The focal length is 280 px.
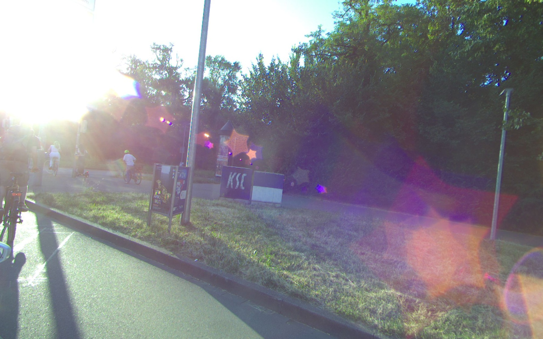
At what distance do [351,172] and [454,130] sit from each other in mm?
5328

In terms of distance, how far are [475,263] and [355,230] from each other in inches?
96.6

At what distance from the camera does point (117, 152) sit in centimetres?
4054

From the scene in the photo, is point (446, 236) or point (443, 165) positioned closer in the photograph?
point (446, 236)

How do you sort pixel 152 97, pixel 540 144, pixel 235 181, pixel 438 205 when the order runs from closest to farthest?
pixel 235 181
pixel 540 144
pixel 438 205
pixel 152 97

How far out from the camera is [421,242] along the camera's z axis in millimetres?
6700

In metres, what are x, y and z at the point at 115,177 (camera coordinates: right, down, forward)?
(-9.87, 0.03, 17.53)

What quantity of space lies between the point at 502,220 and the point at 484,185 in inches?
65.4

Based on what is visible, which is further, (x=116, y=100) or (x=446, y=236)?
(x=116, y=100)

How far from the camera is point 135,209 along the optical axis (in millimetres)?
6961

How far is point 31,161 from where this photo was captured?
489 centimetres

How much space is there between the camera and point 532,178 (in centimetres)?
1135

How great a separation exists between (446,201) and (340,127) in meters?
6.41

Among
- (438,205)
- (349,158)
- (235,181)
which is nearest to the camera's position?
(235,181)

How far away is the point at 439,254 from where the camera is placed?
575cm

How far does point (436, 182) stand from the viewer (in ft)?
45.1

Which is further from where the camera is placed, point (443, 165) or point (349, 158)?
point (349, 158)

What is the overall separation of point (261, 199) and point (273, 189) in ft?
1.85

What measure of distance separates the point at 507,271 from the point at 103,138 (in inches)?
2069

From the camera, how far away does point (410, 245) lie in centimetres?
616

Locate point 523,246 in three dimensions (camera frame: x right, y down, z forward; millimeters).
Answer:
(7108, 1895, 7897)

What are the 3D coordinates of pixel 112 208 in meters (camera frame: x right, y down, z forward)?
(-4.00, 0.76, 6.98)

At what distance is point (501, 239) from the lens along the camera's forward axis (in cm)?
964
